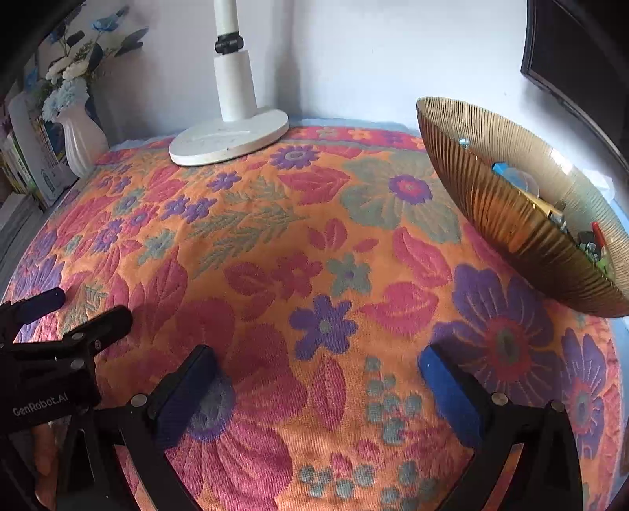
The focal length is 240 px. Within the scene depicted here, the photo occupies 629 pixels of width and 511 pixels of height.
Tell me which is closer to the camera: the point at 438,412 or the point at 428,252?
the point at 438,412

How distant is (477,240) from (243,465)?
7.83 inches

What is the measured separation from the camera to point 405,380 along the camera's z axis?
100 mm

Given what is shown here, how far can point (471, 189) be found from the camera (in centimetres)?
10.3

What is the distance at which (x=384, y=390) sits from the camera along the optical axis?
9.8 cm

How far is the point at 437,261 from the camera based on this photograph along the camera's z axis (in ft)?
0.459

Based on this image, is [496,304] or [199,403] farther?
[496,304]

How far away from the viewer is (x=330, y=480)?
75 mm

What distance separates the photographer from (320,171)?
0.657 ft

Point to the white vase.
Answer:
(81, 138)

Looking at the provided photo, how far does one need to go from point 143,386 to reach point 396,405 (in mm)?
126

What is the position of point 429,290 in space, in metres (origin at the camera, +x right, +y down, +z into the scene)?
(0.064, 0.007, 0.128)

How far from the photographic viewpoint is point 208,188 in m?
0.189

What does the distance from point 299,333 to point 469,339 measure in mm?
91

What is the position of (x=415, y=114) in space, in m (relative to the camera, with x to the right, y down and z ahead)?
(0.152, -0.254, 0.290)

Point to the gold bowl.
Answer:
(511, 220)

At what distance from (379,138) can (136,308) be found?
0.937 ft

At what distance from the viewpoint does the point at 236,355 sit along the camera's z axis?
0.355ft

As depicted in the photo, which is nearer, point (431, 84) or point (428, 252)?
point (428, 252)
